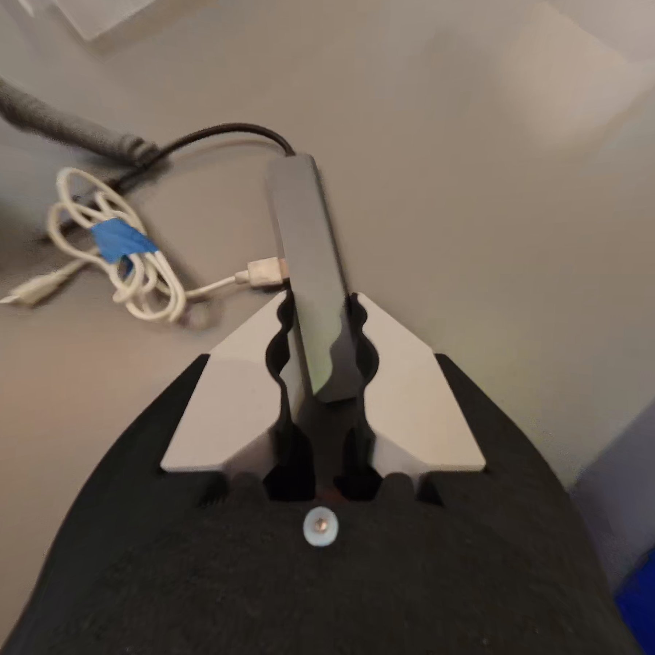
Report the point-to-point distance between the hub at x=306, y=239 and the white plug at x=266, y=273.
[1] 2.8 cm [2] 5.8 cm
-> 1
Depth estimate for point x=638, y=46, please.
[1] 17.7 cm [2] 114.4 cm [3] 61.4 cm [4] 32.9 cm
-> 1
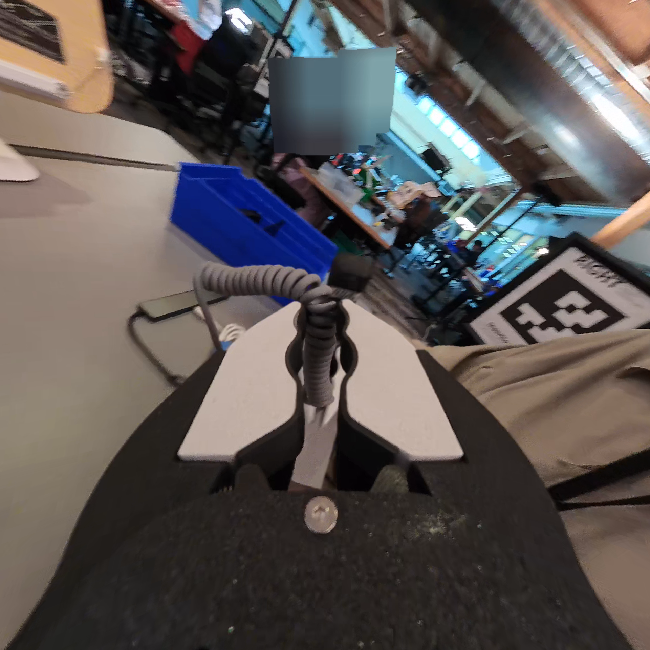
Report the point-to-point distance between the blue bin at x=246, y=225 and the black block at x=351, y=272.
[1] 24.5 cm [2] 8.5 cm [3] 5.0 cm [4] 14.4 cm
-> 1
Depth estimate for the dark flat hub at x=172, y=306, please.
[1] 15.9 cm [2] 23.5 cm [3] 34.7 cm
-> 3
